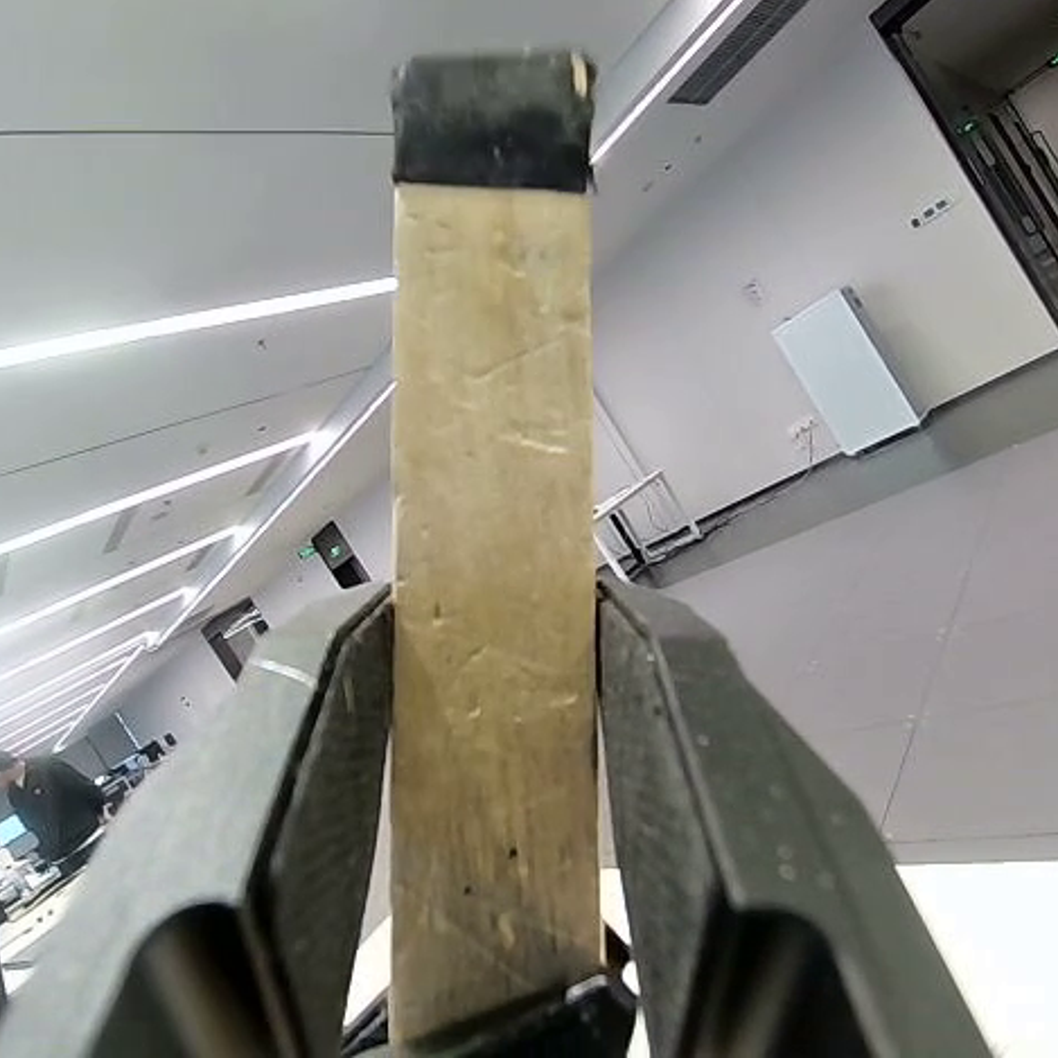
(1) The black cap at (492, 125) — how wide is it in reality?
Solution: Somewhere near 1.9 centimeters.
